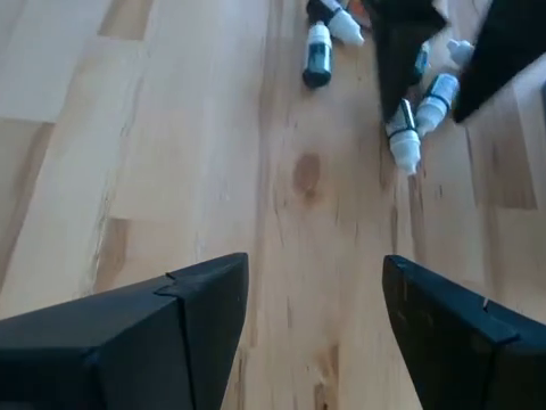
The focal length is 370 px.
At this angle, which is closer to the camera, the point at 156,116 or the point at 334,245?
the point at 334,245

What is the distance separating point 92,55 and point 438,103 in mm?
229

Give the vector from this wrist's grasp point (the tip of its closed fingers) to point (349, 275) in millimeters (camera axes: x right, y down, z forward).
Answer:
(29, 21, 99)

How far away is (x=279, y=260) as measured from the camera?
208mm

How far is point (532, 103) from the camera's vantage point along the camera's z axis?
0.858 feet

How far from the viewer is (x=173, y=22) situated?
0.855 ft

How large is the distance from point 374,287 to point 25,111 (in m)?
0.234

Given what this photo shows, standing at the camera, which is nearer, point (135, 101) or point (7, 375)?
point (7, 375)

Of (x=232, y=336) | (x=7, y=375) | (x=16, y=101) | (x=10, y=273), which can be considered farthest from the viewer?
(x=16, y=101)

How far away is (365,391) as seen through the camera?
18.7cm

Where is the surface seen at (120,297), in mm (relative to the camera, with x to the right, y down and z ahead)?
(-28, 17, 67)

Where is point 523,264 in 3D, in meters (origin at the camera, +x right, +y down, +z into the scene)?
(0.153, 0.036, 0.218)

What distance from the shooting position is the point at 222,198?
218 mm

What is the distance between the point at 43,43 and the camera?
0.807 ft

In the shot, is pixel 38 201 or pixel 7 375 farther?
pixel 38 201

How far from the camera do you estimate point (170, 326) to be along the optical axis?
0.062 meters

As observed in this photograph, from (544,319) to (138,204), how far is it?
0.244m

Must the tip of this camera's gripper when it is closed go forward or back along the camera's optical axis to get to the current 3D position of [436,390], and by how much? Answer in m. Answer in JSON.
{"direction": "back", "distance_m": 0.034}

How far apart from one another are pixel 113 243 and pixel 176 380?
16.5cm

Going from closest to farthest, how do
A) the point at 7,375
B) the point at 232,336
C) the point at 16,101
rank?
1. the point at 7,375
2. the point at 232,336
3. the point at 16,101

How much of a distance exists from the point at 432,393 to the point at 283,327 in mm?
124

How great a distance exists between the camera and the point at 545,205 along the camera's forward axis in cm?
23.3

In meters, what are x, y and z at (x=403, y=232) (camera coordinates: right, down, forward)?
(0.078, 0.017, 0.219)

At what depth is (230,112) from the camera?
0.238 m

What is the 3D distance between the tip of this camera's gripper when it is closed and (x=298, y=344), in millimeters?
100

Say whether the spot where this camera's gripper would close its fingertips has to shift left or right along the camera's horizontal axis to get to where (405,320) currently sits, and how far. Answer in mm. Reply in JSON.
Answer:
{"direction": "right", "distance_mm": 18}

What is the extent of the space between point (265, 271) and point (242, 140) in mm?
83
